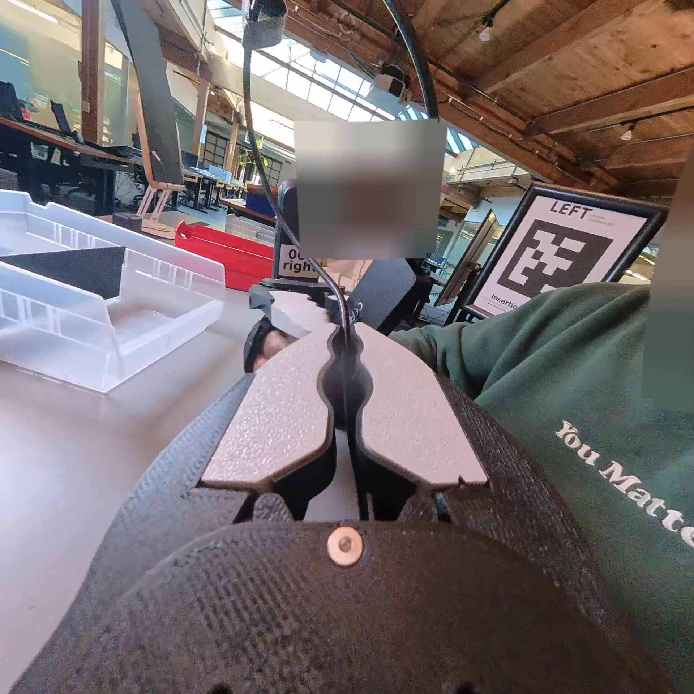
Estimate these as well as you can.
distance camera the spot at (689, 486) About 7.2 inches
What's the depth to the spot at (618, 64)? About 121.9 inches
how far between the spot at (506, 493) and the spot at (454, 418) About 0.9 inches
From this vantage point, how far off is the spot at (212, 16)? About 195.0 inches
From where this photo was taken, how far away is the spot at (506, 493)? About 2.4 inches
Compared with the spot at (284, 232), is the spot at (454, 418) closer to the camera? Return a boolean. True
